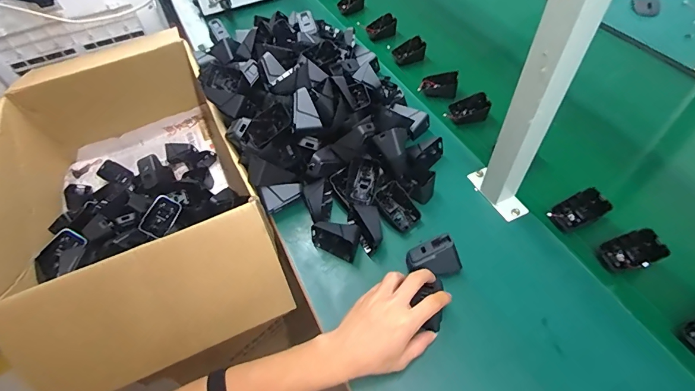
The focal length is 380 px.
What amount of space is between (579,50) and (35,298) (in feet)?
2.175

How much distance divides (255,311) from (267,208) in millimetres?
151

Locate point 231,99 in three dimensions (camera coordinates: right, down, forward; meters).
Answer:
(-0.189, -0.156, 0.616)

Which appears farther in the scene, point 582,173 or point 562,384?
point 582,173

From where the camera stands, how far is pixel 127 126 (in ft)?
2.934

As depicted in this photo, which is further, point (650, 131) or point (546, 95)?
point (650, 131)

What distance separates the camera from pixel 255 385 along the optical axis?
1.329ft

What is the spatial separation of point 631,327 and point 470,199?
261 mm

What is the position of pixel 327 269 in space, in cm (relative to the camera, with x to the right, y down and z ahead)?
(-2.9, 10.5, 53.7)

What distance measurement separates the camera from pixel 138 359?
1.569 ft

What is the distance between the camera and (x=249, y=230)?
526 millimetres

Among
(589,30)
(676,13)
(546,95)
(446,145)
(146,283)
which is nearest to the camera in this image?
(589,30)

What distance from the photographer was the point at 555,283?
51.3 cm

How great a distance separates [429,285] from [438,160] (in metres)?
0.246

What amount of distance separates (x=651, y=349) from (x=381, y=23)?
801mm

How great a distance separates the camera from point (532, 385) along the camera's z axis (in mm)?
443

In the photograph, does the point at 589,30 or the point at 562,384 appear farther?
the point at 562,384

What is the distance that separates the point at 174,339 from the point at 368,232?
11.49 inches

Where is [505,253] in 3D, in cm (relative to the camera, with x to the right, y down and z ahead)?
(22.6, 8.3, 54.1)

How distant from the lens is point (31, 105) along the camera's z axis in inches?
29.65

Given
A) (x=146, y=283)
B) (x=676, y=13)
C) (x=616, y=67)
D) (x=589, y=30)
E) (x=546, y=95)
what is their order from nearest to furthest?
(x=589, y=30), (x=546, y=95), (x=146, y=283), (x=616, y=67), (x=676, y=13)

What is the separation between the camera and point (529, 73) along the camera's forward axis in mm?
418

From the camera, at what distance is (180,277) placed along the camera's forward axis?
0.491 m
